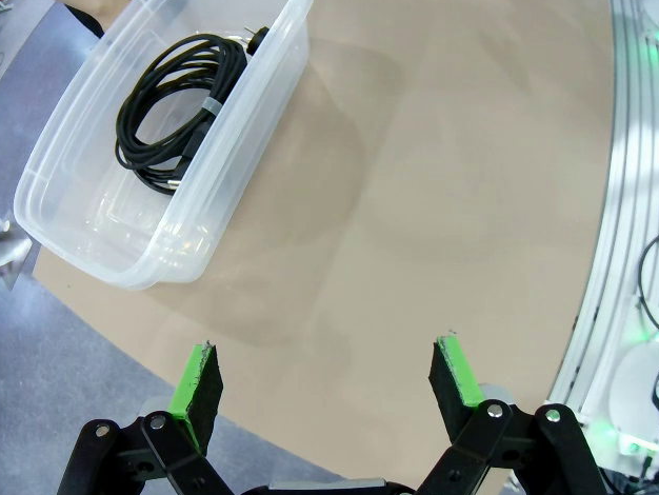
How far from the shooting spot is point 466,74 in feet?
1.223

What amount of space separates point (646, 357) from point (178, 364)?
0.582m

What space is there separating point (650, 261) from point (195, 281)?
24.25 inches

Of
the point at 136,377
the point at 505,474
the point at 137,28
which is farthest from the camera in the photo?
the point at 136,377

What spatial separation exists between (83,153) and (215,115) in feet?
0.600

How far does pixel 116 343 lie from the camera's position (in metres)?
0.357

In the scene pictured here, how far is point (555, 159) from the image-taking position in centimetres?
33.9

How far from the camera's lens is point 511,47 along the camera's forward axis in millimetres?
375

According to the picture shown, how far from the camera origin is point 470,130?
0.358 metres

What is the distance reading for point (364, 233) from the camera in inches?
13.68

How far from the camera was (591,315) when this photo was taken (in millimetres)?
429

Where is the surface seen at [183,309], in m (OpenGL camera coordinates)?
(-0.144, -0.061, -0.355)

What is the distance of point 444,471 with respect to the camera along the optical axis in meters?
0.073

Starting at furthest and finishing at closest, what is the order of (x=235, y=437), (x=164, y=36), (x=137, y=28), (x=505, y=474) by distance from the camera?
(x=235, y=437), (x=164, y=36), (x=137, y=28), (x=505, y=474)

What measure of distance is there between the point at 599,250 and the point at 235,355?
49.2 cm

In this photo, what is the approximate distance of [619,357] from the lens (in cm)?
40.3

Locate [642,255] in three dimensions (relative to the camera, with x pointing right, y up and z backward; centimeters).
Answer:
(46.4, -0.9, -42.9)

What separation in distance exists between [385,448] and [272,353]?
0.437 feet

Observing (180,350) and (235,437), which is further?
(235,437)

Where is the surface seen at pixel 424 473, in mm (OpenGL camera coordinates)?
(85, -199, -289)

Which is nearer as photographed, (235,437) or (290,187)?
(290,187)

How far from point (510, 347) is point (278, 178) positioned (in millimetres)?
271
